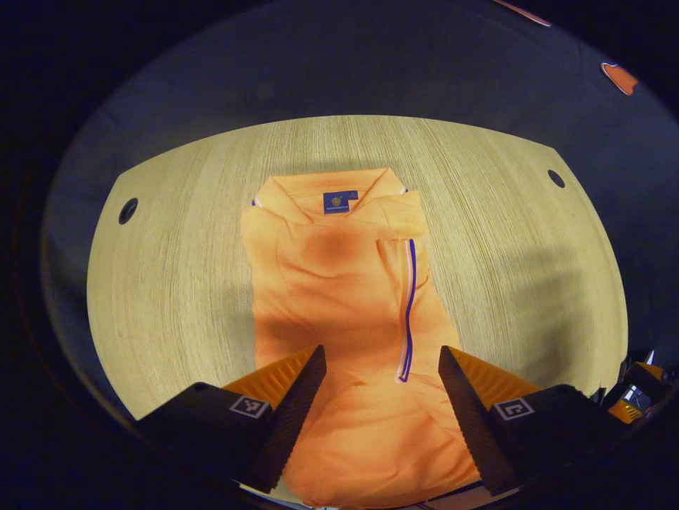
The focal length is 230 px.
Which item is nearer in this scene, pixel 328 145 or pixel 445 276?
pixel 445 276

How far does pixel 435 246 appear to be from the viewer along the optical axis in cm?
24.6

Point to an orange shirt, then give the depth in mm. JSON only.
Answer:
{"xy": [347, 283], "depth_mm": 226}

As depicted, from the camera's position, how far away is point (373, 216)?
0.835 ft

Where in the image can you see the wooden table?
(178, 283)

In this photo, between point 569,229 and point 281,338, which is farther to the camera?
point 569,229

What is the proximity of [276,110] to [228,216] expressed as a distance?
8.42 inches

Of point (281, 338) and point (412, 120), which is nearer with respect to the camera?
point (281, 338)

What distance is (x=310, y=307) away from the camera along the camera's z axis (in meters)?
0.219

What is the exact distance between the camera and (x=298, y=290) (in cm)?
22.6

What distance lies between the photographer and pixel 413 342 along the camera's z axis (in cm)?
19.8

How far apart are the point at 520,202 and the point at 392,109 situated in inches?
11.38

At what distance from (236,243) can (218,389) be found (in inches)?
8.21

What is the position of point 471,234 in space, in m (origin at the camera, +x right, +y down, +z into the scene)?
(0.166, -0.031, 0.250)

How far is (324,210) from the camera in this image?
0.871 feet

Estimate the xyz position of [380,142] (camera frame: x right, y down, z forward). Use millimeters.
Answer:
(56, -205, 316)

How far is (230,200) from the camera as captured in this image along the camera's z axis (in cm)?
28.3

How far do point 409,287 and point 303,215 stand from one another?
15.2cm

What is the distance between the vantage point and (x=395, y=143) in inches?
12.40
